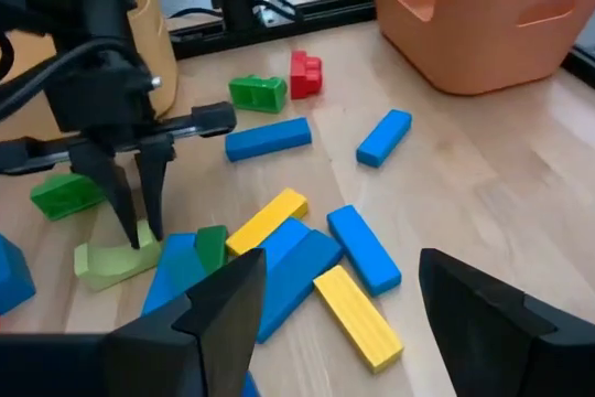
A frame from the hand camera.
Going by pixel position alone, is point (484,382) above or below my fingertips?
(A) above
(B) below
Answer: B
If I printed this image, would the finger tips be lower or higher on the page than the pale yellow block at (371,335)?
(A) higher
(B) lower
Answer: A
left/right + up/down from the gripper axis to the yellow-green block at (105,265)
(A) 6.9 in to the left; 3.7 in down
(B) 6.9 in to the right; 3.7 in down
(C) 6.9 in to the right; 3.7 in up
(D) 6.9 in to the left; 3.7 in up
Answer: A
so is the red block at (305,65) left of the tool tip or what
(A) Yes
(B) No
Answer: A
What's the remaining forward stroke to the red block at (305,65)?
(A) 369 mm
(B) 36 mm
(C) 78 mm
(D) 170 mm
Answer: A
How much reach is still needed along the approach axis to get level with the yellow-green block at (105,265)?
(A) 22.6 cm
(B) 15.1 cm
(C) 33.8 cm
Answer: B
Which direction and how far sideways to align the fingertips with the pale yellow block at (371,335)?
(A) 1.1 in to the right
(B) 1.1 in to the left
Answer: A
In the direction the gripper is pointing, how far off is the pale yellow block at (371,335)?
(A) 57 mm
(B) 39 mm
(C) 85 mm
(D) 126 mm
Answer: C
